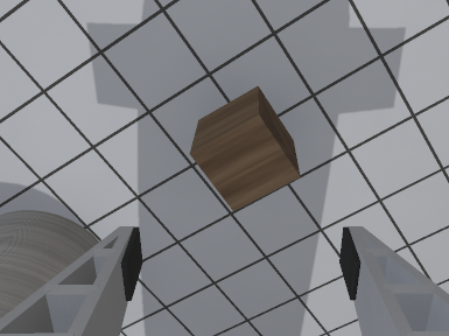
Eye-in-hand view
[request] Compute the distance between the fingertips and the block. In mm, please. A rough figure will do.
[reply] 51
